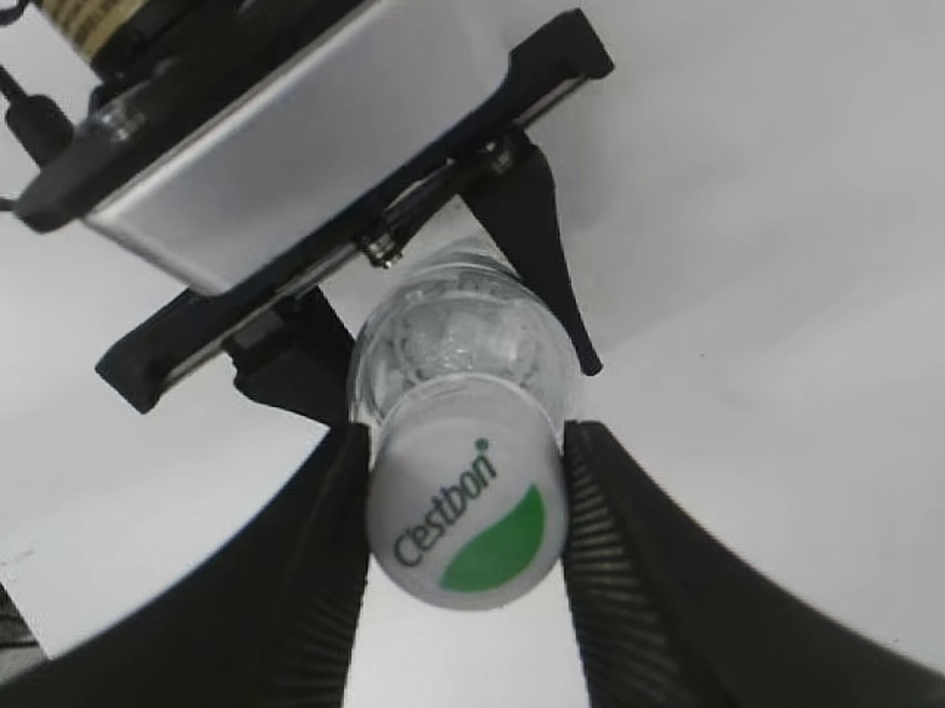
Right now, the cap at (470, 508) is 16 mm from the gripper tips.
